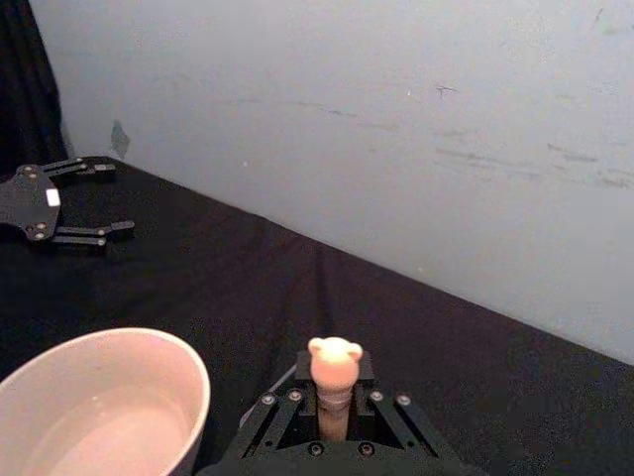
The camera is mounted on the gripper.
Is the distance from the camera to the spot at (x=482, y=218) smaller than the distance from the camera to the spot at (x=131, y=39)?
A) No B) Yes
B) Yes
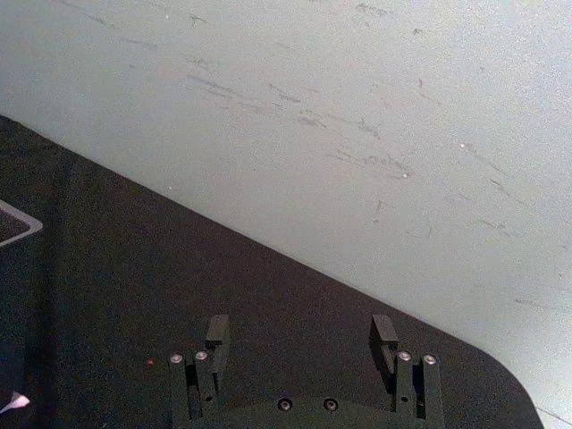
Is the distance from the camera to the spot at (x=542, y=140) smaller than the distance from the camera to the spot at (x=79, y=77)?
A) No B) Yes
B) Yes
